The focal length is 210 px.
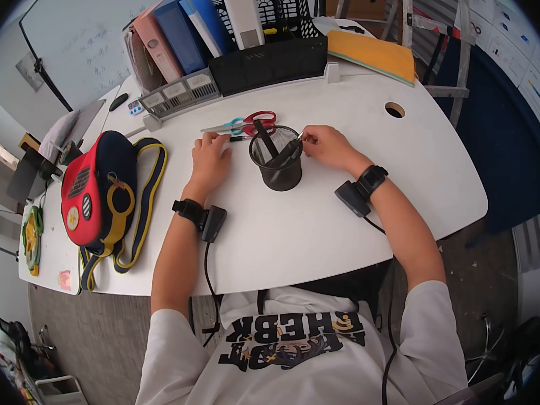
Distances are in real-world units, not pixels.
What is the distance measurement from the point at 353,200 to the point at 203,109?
456mm

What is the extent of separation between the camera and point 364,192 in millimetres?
338

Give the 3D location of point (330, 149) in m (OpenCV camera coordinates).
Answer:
(0.109, -0.096, 0.355)

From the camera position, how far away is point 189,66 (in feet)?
1.374

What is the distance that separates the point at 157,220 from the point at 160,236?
0.120ft

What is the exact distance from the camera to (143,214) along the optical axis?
42.3 cm

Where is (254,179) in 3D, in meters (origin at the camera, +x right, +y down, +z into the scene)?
(-0.031, -0.046, 0.420)

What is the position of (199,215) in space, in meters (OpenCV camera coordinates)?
(-0.128, 0.024, 0.362)

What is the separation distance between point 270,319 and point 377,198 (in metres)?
0.293

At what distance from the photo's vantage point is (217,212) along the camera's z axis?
0.374m

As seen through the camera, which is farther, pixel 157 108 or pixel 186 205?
pixel 157 108

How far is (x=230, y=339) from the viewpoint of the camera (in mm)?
293

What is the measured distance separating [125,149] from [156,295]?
0.390 metres

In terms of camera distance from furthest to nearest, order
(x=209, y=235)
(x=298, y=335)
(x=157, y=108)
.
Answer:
1. (x=157, y=108)
2. (x=209, y=235)
3. (x=298, y=335)

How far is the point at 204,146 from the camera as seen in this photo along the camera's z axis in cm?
40.2

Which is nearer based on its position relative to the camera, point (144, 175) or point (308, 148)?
point (308, 148)

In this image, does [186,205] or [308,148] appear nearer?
[186,205]

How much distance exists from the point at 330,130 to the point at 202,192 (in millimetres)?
260

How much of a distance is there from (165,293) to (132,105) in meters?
0.621

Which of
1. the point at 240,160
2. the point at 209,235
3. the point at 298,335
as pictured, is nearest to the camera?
the point at 298,335

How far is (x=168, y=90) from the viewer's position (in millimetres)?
455

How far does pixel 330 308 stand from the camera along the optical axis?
34.5cm

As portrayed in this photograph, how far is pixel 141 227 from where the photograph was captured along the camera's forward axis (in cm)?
41.5
